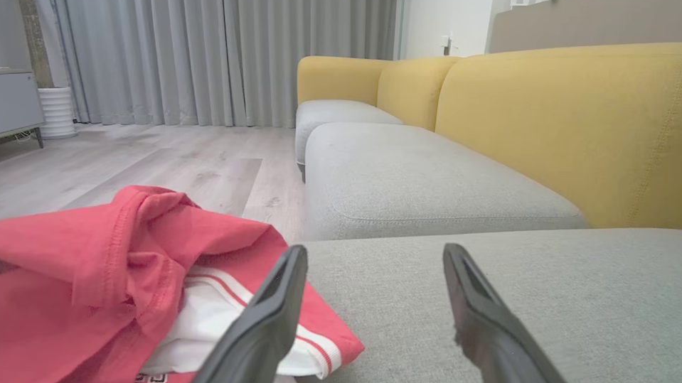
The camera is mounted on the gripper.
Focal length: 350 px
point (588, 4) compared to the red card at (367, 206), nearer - red card not visible
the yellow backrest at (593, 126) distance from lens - 0.7 m
